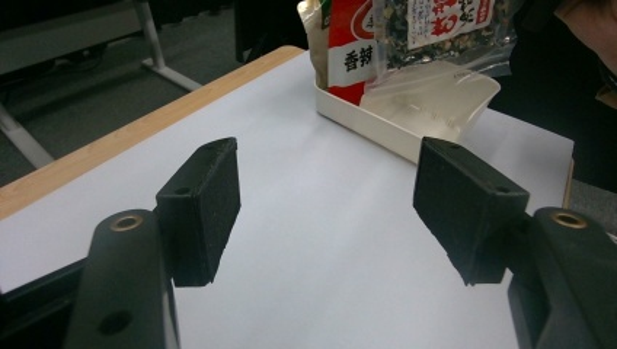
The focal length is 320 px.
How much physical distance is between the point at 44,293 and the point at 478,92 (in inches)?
20.22

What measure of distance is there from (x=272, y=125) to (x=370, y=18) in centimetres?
20.1

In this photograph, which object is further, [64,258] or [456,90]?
[456,90]

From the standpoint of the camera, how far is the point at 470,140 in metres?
0.490

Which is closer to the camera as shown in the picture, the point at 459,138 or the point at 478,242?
the point at 478,242

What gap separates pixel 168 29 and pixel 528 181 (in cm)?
251.4

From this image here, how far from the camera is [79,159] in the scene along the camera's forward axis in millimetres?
428

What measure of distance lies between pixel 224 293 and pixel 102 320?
0.269 meters

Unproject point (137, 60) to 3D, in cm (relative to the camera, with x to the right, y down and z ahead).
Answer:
(-105.8, -71.0, 194.1)

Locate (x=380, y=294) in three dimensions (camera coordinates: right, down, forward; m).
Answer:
(0.070, 0.117, 0.307)

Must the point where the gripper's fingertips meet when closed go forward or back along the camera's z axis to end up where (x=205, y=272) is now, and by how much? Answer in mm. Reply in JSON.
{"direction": "back", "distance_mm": 29}

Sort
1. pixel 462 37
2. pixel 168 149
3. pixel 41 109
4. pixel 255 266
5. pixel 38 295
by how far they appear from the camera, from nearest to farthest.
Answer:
pixel 38 295 < pixel 255 266 < pixel 462 37 < pixel 168 149 < pixel 41 109

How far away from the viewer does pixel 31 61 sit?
135.7 centimetres

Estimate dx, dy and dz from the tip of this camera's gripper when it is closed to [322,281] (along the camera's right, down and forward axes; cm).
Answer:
(0.9, 11.0, 20.4)

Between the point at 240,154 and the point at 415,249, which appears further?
the point at 240,154

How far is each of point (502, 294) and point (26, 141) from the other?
5.737 feet

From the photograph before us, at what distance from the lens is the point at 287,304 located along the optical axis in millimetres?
294

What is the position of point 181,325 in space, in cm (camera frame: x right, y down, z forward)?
(-11.1, 13.1, 27.5)

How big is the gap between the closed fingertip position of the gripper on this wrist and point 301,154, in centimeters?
33.4

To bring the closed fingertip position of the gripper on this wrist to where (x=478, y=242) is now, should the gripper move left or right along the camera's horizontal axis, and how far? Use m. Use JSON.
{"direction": "right", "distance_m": 0.038}

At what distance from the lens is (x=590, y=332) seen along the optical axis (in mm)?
47

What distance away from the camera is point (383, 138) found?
0.443 metres

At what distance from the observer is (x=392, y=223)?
0.368m

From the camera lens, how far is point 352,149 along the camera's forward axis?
45.6 cm

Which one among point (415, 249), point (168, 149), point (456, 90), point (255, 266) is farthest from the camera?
point (456, 90)

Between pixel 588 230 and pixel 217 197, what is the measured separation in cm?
8.6

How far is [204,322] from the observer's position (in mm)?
278
